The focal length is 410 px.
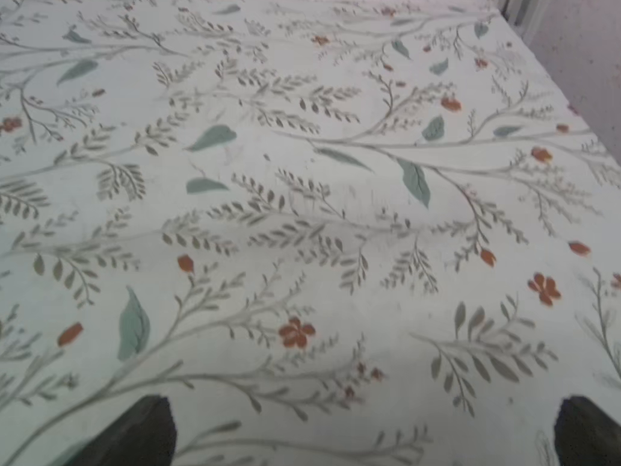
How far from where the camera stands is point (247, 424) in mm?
166

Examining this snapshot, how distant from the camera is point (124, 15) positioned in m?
0.35

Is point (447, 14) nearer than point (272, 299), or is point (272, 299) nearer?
point (272, 299)

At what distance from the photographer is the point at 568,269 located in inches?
8.04

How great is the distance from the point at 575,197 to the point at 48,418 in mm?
282

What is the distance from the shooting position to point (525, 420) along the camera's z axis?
163mm

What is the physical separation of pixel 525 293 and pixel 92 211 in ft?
0.74

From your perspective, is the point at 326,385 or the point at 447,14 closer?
the point at 326,385

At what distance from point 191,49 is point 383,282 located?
23.6 centimetres

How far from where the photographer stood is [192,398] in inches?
6.75

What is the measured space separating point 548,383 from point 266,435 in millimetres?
120

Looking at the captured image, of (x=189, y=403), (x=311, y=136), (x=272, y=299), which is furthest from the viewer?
(x=311, y=136)

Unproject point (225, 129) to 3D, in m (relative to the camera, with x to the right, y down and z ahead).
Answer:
(-0.053, -0.063, 0.265)

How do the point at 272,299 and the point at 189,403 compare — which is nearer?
the point at 189,403

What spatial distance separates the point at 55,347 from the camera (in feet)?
0.60

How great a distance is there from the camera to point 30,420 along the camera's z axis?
6.64 inches

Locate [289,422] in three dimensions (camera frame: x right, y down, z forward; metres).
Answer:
(-0.006, 0.067, 0.166)

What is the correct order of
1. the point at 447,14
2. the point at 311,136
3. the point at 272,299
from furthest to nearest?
1. the point at 447,14
2. the point at 311,136
3. the point at 272,299

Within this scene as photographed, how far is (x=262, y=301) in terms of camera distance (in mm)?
195

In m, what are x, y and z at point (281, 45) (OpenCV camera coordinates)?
(-0.023, -0.147, 0.330)

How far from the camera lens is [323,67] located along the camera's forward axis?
0.31 m

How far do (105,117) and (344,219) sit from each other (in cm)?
16.5

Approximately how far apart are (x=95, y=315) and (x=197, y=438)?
6.9 centimetres
